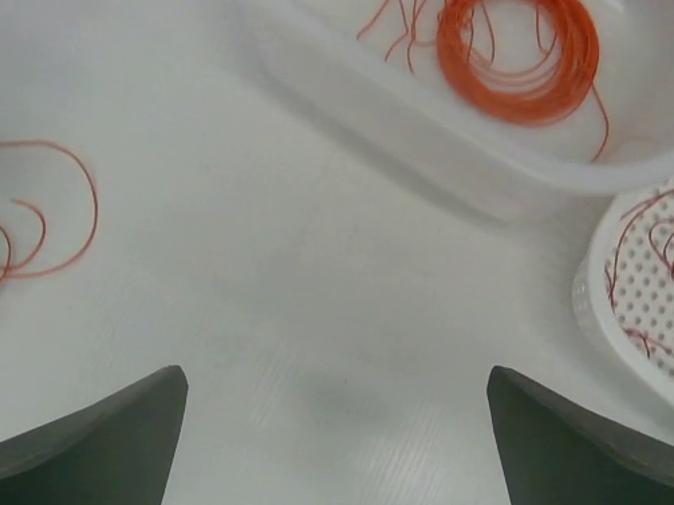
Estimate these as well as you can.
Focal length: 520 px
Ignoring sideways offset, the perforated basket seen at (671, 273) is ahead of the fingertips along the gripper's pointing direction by 0.202 m.
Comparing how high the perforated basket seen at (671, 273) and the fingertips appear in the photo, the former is higher.
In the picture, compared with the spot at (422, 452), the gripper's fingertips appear higher.
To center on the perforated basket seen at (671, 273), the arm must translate right.
